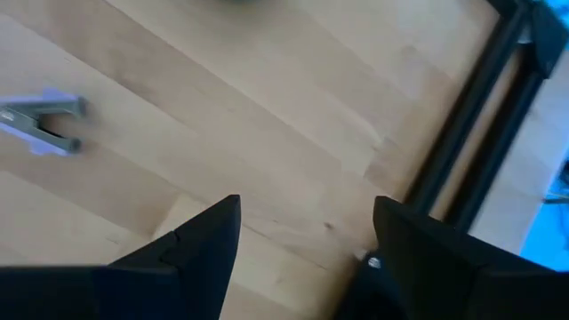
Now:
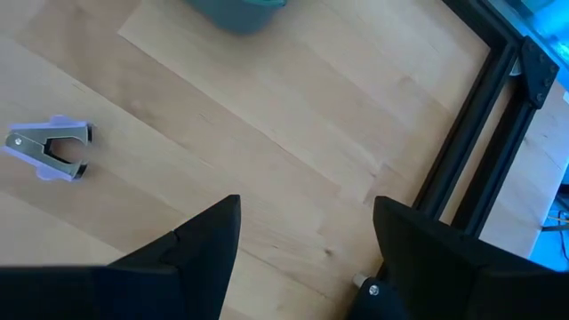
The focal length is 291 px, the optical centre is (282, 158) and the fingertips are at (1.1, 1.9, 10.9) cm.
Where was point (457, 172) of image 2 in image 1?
[461, 144]
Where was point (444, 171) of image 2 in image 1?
[447, 144]
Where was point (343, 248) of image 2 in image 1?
[344, 222]
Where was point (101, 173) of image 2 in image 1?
[95, 148]
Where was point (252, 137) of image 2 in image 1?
[250, 111]
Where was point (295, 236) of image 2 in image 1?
[295, 211]
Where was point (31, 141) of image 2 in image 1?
[24, 116]
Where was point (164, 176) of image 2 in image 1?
[160, 151]
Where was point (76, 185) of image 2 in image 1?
[70, 160]
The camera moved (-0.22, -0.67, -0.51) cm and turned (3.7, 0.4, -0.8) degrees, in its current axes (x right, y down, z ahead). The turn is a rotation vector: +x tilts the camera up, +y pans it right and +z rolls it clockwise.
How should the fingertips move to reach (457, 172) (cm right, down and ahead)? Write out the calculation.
Match in image 1: (461, 144)
Lens distortion: small
Without the rotation = (461, 144) rotated by (-3.7, -0.4, 0.8) degrees = (458, 165)
Parallax in y = 165 − 172 = -7 px, too small to triangulate
Depth ≈ 29.5 cm
Right of the camera ≈ 17.9 cm
Down from the camera ≈ 1.3 cm
From the fingertips = (right, down, depth) − fingertips = (17.9, 1.3, 29.5) − (1.1, 1.9, 10.9) = (16.8, -0.6, 18.6) cm
Between the fingers? no
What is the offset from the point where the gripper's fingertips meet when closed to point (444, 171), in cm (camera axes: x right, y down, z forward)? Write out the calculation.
Match in image 1: (447, 144)
Lens distortion: small
Without the rotation = (447, 144) rotated by (-3.7, -0.4, 0.8) degrees = (444, 165)
Parallax in y = 165 − 171 = -6 px, too small to triangulate
Depth ≈ 29.7 cm
Right of the camera = (x − centre x) × depth ÷ focal length = (444 − 282) × 29.7 ÷ 291 = 16.5 cm
Down from the camera = (y − centre y) × depth ÷ focal length = (171 − 158) × 29.7 ÷ 291 = 1.3 cm
From the fingertips = (right, down, depth) − fingertips = (16.5, 1.3, 29.7) − (1.1, 1.9, 10.9) = (15.4, -0.6, 18.8) cm
Between the fingers? no
